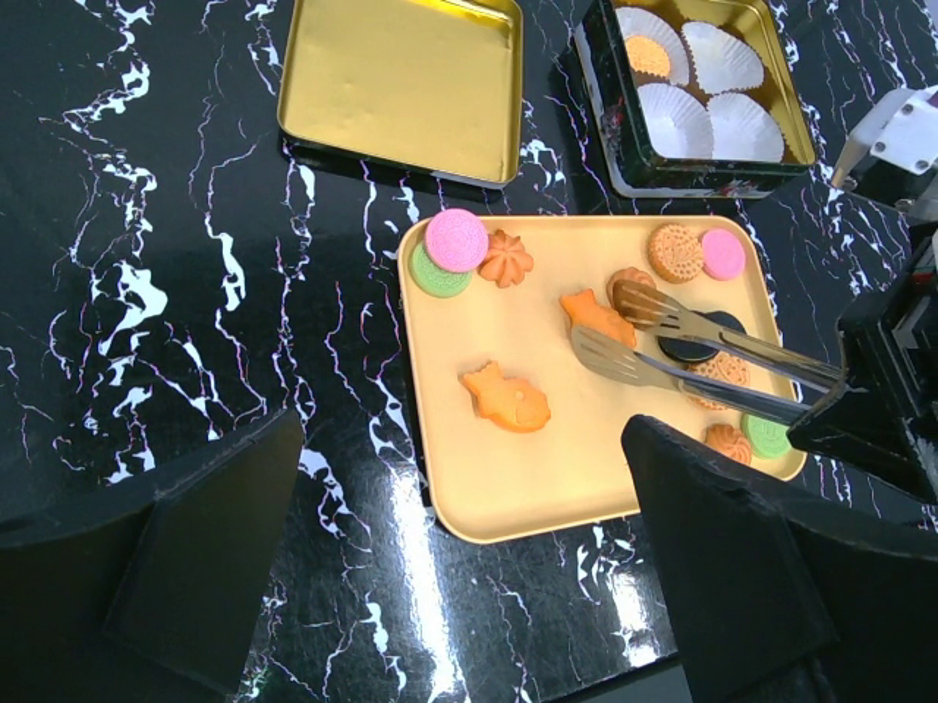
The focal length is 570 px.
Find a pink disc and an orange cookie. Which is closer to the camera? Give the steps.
Pink disc: pixel (458, 235), depth ≈ 39.0 cm
Orange cookie: pixel (676, 252), depth ≈ 45.3 cm
Compare the depths: 39.0 < 45.3
Closer: pink disc
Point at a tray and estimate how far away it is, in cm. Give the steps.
Location: (396, 81)
Edge pixels: (282, 88), (521, 94)
Size in the image = √((521 − 282)² + (94 − 88)²) = 239 px
Real size ≈ 18.2 cm
Distance from the camera = focal length × real size / size in the image = 570 × 18.2 / 239 = 43.4 cm
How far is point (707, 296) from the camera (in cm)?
46.6
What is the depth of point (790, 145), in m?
0.49
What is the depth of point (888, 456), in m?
0.26
